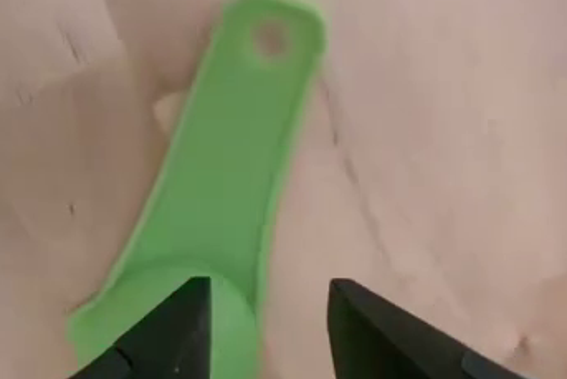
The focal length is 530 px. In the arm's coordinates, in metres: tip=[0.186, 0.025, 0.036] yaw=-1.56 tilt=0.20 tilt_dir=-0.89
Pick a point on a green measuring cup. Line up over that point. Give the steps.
Green measuring cup: pixel (223, 156)
Spot straight below the gripper: (231, 224)
Gap right in the picture ≈ -0.003 m
Gap up in the picture ≈ 0.021 m
Picture right, in the arm's axes = (cos(yaw), sin(yaw)) = (cos(-1.56), sin(-1.56)) = (0.011, -1.000)
Picture up, in the arm's axes = (-sin(yaw), cos(yaw)) = (1.000, 0.011)
Move = gap right · picture right + gap up · picture up = -0.003 · (0.011, -1.000) + 0.021 · (1.000, 0.011) = (0.021, 0.003) m
Goal = tip + move = (0.186, 0.025) + (0.021, 0.003) = (0.207, 0.028) m
Length of the move = √(0.021² + 0.003²) = 0.021 m
Lined up before the move (within 0.02 m)? 0.021 ≥ 0.02, so no
